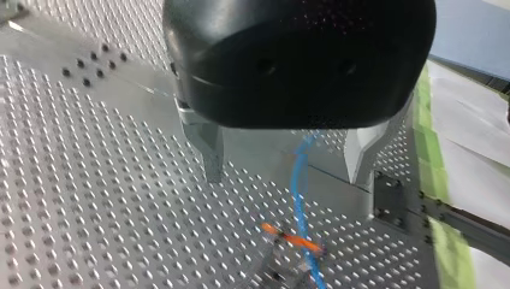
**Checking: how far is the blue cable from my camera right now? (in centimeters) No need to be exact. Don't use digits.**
Fifty-three centimetres.

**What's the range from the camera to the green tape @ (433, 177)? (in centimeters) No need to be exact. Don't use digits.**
Sixty-one centimetres.

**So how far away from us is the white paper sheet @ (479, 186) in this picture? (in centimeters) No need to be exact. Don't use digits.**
Sixty-four centimetres.

